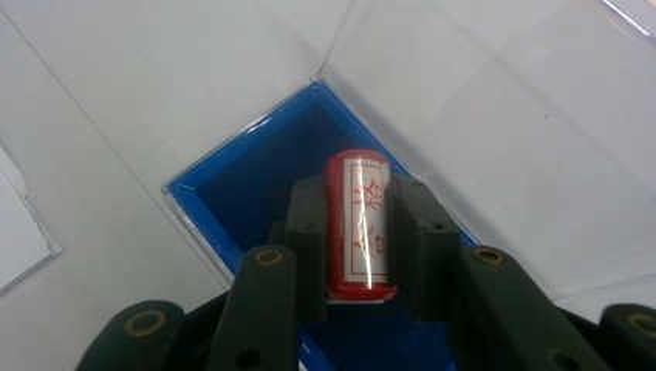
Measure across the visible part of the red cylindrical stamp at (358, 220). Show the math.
True size: about 3.9 cm
Edge pixels: (355, 150), (362, 300)
Size in pixels = sqrt((362 - 355)^2 + (300 - 150)^2) = 150 px
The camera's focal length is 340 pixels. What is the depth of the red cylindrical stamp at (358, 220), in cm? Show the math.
Depth = focal length * true size / size in pixels = 340 * 3.9 / 150 = 8.8 cm
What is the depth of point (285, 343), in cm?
4.9
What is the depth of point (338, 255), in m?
0.085
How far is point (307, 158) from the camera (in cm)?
14.5
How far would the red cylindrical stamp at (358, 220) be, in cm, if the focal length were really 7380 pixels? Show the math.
Depth = focal length * true size / size in pixels = 7380 * 3.9 / 150 = 191.9 cm
